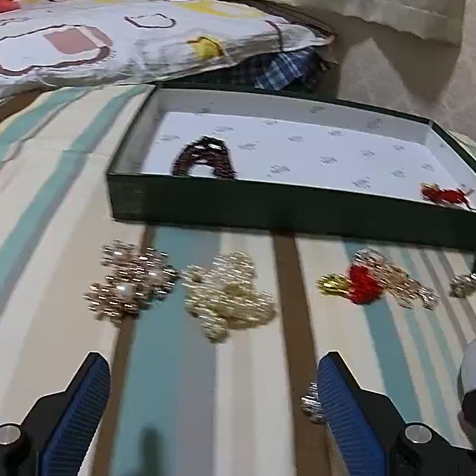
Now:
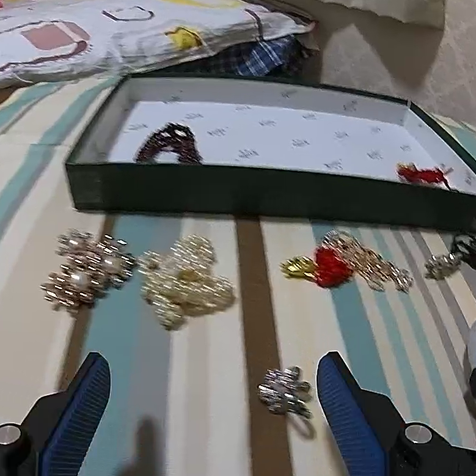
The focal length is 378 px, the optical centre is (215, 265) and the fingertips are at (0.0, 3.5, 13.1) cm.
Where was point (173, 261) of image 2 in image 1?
[218, 276]
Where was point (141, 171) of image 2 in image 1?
[183, 185]
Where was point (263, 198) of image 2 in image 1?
[296, 214]
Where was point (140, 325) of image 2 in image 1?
[185, 337]
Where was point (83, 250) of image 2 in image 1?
[126, 261]
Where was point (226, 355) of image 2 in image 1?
[268, 368]
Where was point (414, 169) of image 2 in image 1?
[437, 189]
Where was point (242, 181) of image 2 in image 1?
[277, 197]
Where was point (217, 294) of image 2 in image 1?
[260, 309]
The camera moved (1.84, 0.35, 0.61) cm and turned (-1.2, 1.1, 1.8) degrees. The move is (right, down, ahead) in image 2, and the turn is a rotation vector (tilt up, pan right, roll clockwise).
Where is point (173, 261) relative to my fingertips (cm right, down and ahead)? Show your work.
Match in image 1: (218, 276)
Lens distortion: small
Corrected for the turn = (218, 276) rotated by (1.2, -1.1, -1.8) degrees = (211, 268)
Disparity in x = 211 - 173 = 38 px
Pixels from centre = 211 - 215 = -4 px
Depth = (focal length * move right - pixels from centre * move ahead) / disparity = (378 * 1.84 - (-4) * 0.61) / 38 = (695.52 - (-2.44)) / 38 = 697.96 / 38 = 18.4 cm
Right of the camera = (x - centre x) * depth / focal length = (173 - 215) * 18.4 / 378 = -2.0 cm
Down from the camera = (y - centre y) * depth / focal length = (261 - 265) * 18.4 / 378 = -0.2 cm
Offset = (right, down, depth) - fingertips = (-2.0, -0.2, 18.4) - (0.0, 3.5, 13.1) = (-2.0, -3.7, 5.3) cm
Between the fingers? no
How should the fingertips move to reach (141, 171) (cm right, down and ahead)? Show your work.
Match in image 1: (183, 185)
Lens distortion: small
Corrected for the turn = (183, 185) rotated by (1.2, -1.1, -1.8) degrees = (173, 178)
Disparity in x = 173 - 141 = 32 px
Pixels from centre = 173 - 215 = -42 px
Depth = (focal length * move right - pixels from centre * move ahead) / disparity = (378 * 1.84 - (-42) * 0.61) / 32 = (695.52 - (-25.62)) / 32 = 721.14 / 32 = 22.5 cm
Right of the camera ~ -4.6 cm
Down from the camera ~ -5.8 cm
Offset = (right, down, depth) - fingertips = (-4.6, -5.8, 22.5) - (0.0, 3.5, 13.1) = (-4.6, -9.3, 9.4) cm
Between the fingers? no
